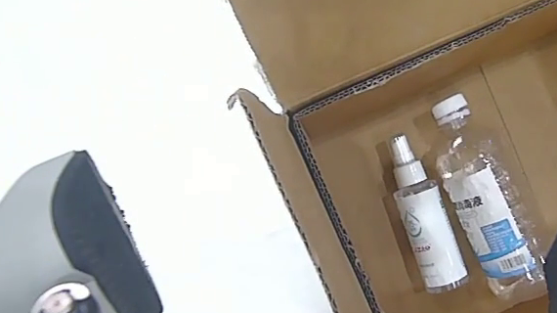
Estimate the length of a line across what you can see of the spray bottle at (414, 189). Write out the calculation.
Actual span ≈ 14.0 cm
Edge pixels: (396, 136), (449, 287)
Span in the image = √((449 - 396)² + (287 - 136)²) = 160 px
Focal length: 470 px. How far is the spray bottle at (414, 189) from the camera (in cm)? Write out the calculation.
Depth = focal length × actual span / span in the image = 470 × 14.0 / 160 = 41.1 cm
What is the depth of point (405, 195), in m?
0.411
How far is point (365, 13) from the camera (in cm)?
24.8
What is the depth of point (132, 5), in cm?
43.3
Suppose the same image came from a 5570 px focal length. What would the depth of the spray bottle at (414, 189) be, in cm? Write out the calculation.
Depth = focal length × actual span / span in the image = 5570 × 14.0 / 160 = 487.4 cm
